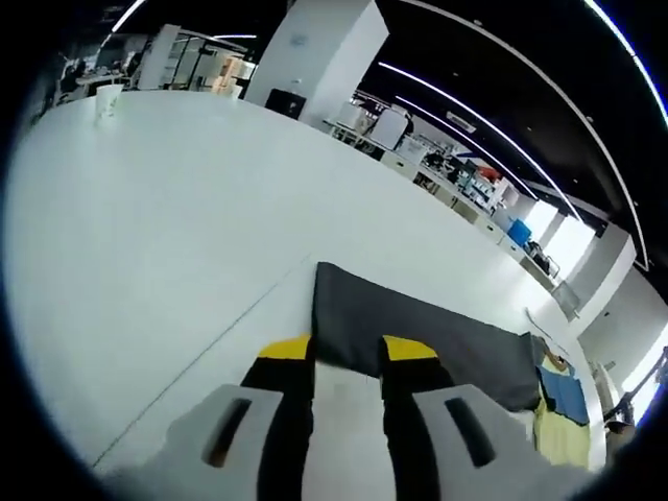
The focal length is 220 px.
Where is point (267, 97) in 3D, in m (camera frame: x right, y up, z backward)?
(-0.856, 1.653, -1.941)

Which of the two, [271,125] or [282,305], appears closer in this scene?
[282,305]

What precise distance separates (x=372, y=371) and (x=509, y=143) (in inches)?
223.01

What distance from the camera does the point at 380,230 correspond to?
0.33 metres

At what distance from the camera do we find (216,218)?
17.8cm

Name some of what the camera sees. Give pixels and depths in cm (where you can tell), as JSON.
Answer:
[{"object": "dark grey template", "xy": [418, 334], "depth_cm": 17.7}, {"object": "paper cup", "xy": [108, 101]}, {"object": "broad white table", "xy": [136, 230]}]

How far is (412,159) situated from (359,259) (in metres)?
2.07

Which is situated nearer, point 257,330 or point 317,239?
point 257,330

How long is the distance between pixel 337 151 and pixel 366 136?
1.58 metres

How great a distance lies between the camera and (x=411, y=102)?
176.10 inches

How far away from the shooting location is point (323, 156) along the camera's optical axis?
578mm

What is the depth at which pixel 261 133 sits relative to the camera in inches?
20.26

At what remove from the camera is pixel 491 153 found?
4.51 metres

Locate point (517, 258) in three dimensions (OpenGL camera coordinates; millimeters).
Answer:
(1963, -142, -1934)

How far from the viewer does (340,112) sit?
6.626ft

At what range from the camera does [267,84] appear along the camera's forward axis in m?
1.88

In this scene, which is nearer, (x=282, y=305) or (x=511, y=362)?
(x=282, y=305)

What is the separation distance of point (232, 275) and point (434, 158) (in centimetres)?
596.3
